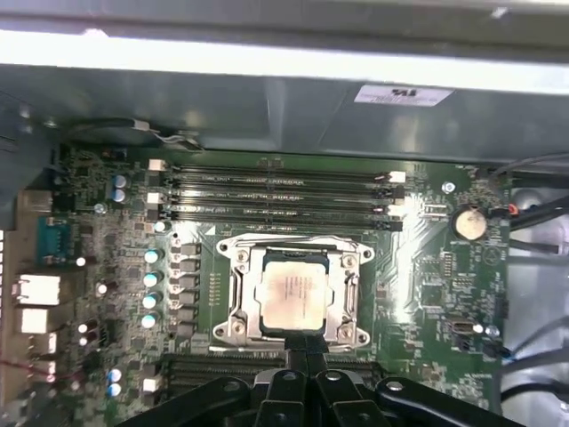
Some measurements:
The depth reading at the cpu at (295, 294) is 22.7 cm.
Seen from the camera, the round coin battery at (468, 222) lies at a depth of 23.1 cm.
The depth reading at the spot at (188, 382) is 22.8 cm.
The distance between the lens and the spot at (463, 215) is 23.1 cm.
